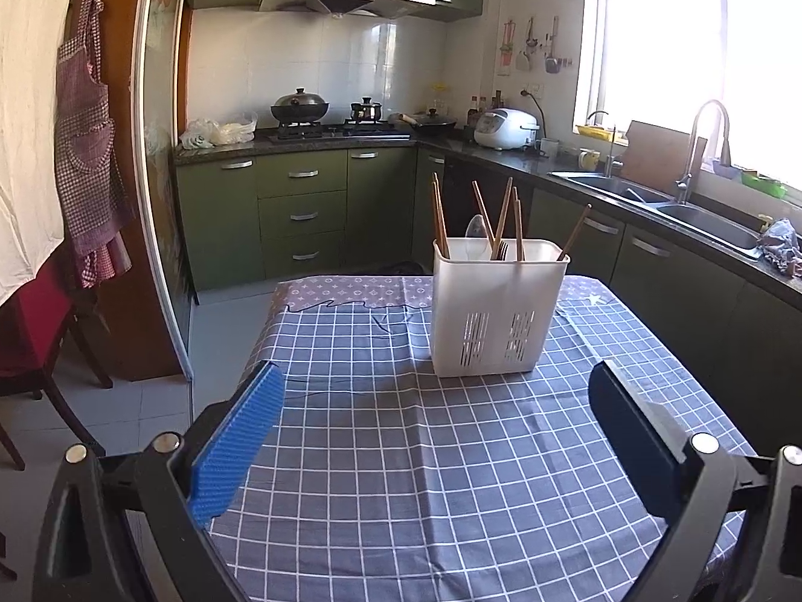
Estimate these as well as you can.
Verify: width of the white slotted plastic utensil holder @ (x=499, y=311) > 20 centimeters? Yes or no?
No

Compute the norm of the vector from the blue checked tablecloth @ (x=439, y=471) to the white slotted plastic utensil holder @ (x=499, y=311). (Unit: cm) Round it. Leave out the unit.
18

